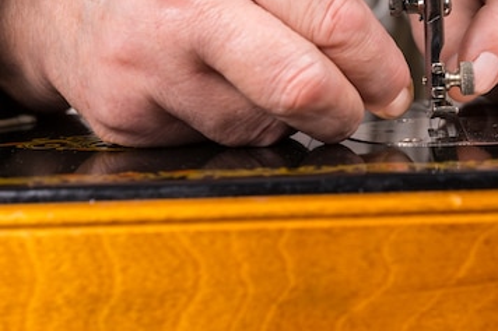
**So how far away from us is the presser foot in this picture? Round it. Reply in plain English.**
The camera is 67 cm from the presser foot.

